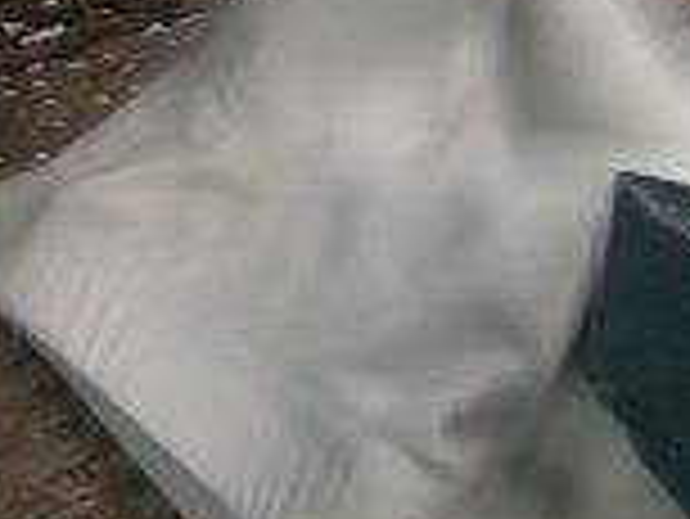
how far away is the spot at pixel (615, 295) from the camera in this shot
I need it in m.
0.11
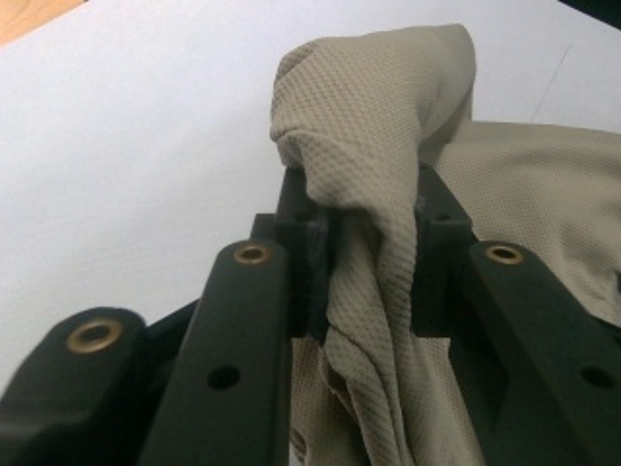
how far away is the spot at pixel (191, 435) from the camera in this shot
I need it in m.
0.05
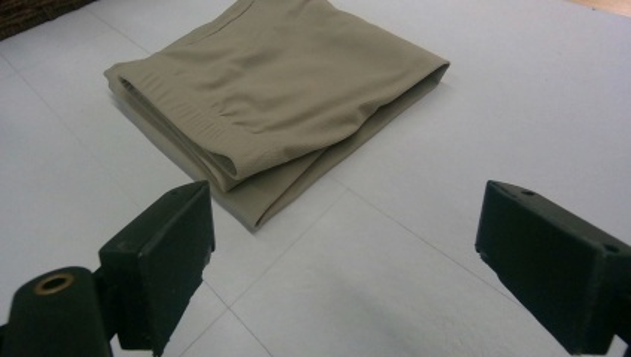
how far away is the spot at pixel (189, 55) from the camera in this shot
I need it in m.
0.24
